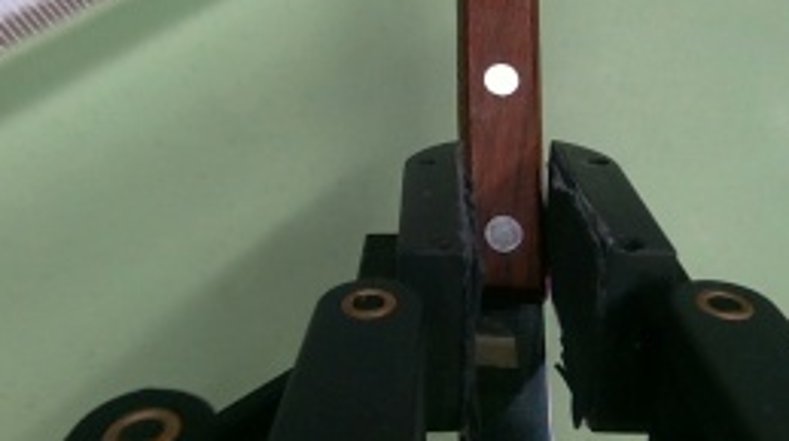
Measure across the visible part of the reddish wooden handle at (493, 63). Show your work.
Physical size ≈ 1.1 cm
Edge pixels: (461, 64), (537, 63)
Size in pixels = sqrt((537 - 461)^2 + (64 - 63)^2) = 76 px
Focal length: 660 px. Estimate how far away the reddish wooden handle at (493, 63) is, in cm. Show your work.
Distance from the camera = focal length * physical size / size in pixels = 660 * 1.1 / 76 = 9.6 cm
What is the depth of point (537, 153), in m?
0.098
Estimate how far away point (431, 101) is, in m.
0.161
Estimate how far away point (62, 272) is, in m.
0.127
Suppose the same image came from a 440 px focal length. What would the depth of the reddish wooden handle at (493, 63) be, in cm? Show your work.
Distance from the camera = focal length * physical size / size in pixels = 440 * 1.1 / 76 = 6.4 cm
